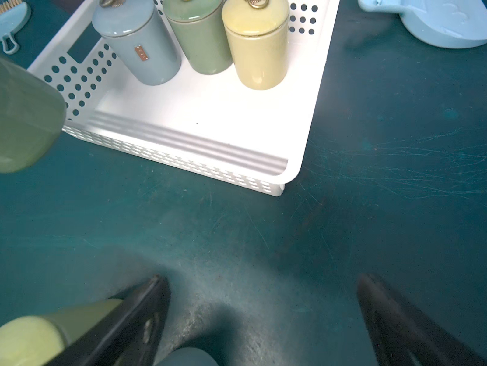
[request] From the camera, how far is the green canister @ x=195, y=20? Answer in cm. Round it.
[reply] It's 25 centimeters away.
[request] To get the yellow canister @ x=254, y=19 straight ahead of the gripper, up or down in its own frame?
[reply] For pointing at the yellow canister @ x=254, y=19, the required vertical shift in the gripper frame is up.
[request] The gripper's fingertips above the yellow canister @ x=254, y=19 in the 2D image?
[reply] No.
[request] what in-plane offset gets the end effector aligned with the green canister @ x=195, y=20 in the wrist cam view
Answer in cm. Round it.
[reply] The move is 8 centimeters left and 13 centimeters up.
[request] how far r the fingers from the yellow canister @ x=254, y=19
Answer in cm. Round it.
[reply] About 25 centimeters.
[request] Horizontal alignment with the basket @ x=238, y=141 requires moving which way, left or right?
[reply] Going by the photo, left.
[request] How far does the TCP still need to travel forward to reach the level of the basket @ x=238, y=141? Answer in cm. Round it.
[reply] 21 centimeters.
